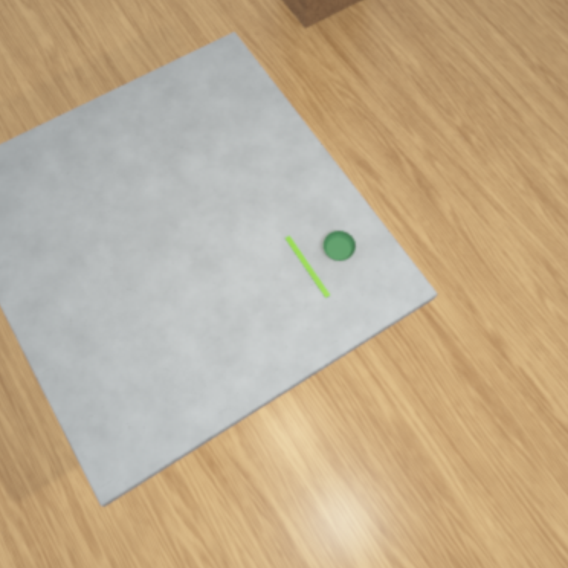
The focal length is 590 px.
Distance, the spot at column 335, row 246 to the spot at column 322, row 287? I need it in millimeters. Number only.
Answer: 89
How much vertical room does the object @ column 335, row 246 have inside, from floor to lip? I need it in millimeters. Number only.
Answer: 15
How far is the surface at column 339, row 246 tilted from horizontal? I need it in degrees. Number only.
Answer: 2
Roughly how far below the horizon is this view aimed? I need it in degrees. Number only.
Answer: 68
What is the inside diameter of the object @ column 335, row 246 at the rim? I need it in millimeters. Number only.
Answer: 61
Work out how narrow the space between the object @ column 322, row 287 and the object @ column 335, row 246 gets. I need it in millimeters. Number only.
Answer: 36
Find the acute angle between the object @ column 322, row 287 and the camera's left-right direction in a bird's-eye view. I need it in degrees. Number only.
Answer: 58
